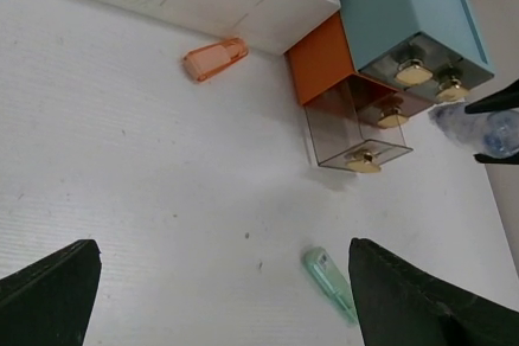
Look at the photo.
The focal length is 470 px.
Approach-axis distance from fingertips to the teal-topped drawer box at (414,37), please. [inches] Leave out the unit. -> 11.1
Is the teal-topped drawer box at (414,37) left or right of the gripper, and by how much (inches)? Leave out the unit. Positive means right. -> 6.3
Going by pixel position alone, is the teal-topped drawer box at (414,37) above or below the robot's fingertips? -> above
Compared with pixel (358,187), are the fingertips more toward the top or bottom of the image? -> bottom
